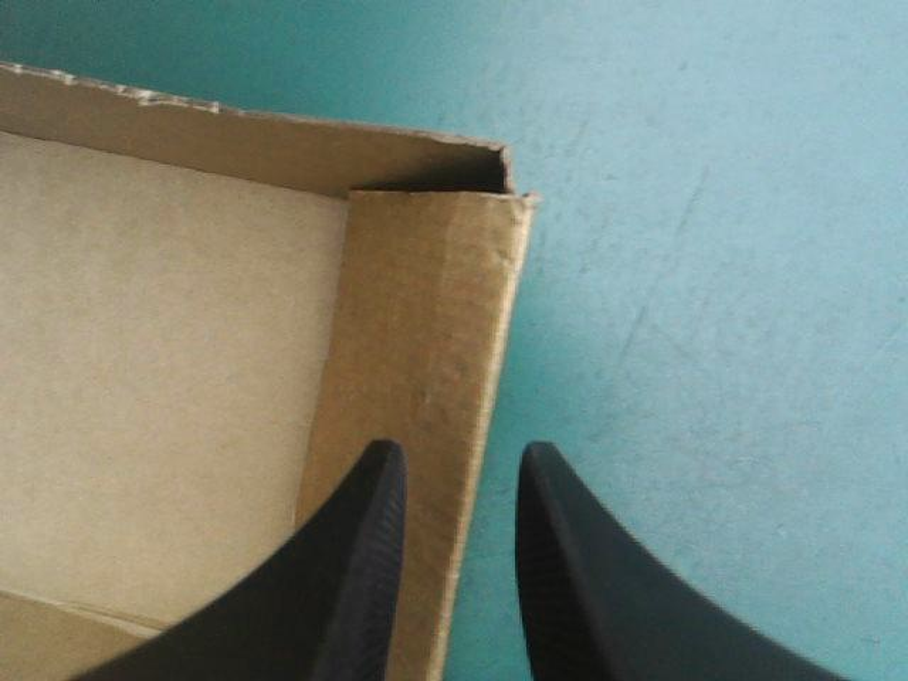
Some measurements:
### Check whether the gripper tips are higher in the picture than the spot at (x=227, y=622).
yes

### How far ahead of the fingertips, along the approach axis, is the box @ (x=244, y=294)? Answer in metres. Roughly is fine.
0.13 m

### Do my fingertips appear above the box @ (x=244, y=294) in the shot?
no

